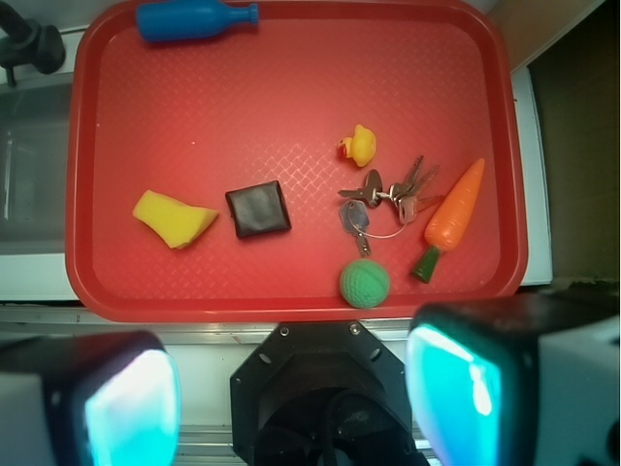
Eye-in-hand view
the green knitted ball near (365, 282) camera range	27.3 cm
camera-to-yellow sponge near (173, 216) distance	28.6 cm
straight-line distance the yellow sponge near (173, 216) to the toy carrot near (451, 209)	25.4 cm
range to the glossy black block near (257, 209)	28.9 cm
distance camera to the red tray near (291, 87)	31.3 cm
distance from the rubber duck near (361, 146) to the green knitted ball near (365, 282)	12.4 cm
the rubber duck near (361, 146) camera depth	29.3 cm
